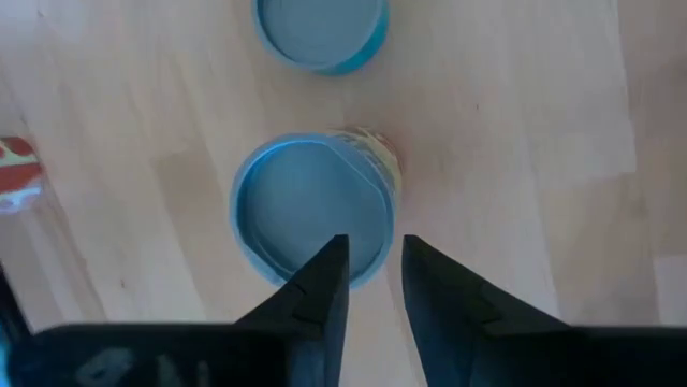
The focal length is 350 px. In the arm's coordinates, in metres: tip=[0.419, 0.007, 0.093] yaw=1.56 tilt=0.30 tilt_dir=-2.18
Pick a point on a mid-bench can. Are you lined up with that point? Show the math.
Mid-bench can: at (313, 208)
Where the gripper would land: (385, 233)
Offset right in the image ≈ -0.028 m
Offset up in the image ≈ 0.008 m
Image right, in the arm's axes = (cos(yaw), sin(yaw)) = (cos(1.56), sin(1.56)) = (0.011, 1.000)
Image up, in the arm's axes = (-sin(yaw), cos(yaw)) = (-1.000, 0.011)
Move = offset right * image right + offset up * image up = -0.028 * (0.011, 1.000) + 0.008 * (-1.000, 0.011) = (-0.008, -0.028) m
New position = tip + move = (0.419, 0.007) + (-0.008, -0.028) = (0.411, -0.021) m
Length of the move = sqrt((-0.008)^2 + (-0.028)^2) = 0.029 m
Lined up (within 0.02 m)? 0.029 >= 0.02, so no
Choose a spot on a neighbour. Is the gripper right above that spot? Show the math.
Neighbour: at (320, 29)
Where the gripper would land: (385, 233)
Offset right in the image ≈ -0.041 m
Offset up in the image ≈ 0.086 m
Image right, in the arm's axes = (cos(yaw), sin(yaw)) = (cos(1.56), sin(1.56)) = (0.011, 1.000)
Image up, in the arm's axes = (-sin(yaw), cos(yaw)) = (-1.000, 0.011)
Move = offset right * image right + offset up * image up = -0.041 * (0.011, 1.000) + 0.086 * (-1.000, 0.011) = (-0.086, -0.040) m
New position = tip + move = (0.419, 0.007) + (-0.086, -0.040) = (0.333, -0.033) m
Length of the move = sqrt((-0.086)^2 + (-0.040)^2) = 0.095 m
Lined up (within 0.02 m)? 0.095 >= 0.02, so no
